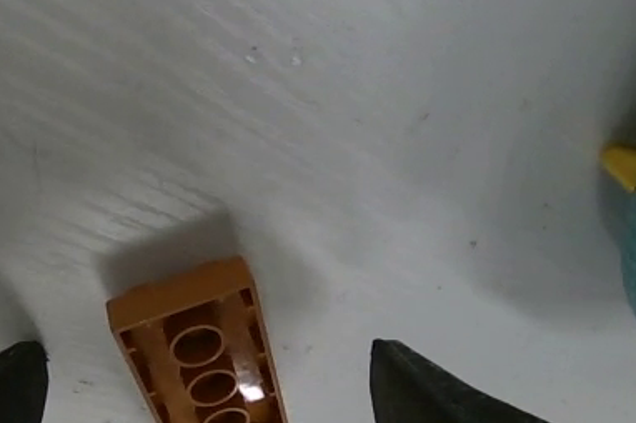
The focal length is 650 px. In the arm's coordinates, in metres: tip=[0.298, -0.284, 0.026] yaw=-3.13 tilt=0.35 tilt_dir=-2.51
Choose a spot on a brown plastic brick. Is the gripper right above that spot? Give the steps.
Brown plastic brick: pixel (192, 335)
Where the gripper would land: (202, 353)
Gap right in the picture ≈ -0.001 m
Gap up in the picture ≈ 0.002 m
Picture right, in the arm's axes = (cos(yaw), sin(yaw)) = (cos(-3.13), sin(-3.13)) = (-1.000, -0.012)
Picture up, in the arm's axes = (-sin(yaw), cos(yaw)) = (0.012, -1.000)
Move = gap right × picture right + gap up × picture up = -0.001 × (-1.000, -0.012) + 0.002 × (0.012, -1.000) = (0.001, -0.002) m
New position = tip + move = (0.298, -0.284) + (0.001, -0.002) = (0.299, -0.286) m
Distance to move = √(0.001² + (-0.002)²) = 0.002 m
Lined up (within 0.02 m)? 0.002 < 0.02, so yes
